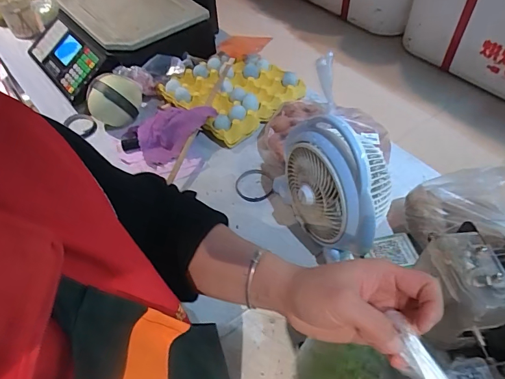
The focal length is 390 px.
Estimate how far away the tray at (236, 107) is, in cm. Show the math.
Opposite edges: (158, 84), (306, 91)
Real size ≈ 39.1 cm
Size in pixels = √((306 - 158)² + (91 - 84)²) = 148 px
Distance = focal length · real size / size in pixels = 390 · 39.1 / 148 = 103.0 cm
